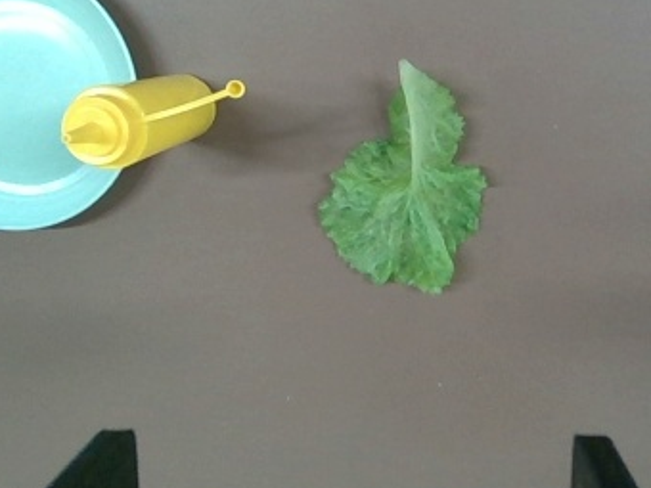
### With the origin at the yellow squeeze bottle at pixel (119, 123) and x increasing to the left in the image, is the leaf's x coordinate negative or positive?
Negative.

### After rotating the frame by 180°, which direction from the yellow squeeze bottle at pixel (119, 123), right or left, would you look to find the leaf?
Left.

### Reading the image line by line, starting at the top like a page of text, which of the leaf or the yellow squeeze bottle at pixel (119, 123) comes later?
The leaf.

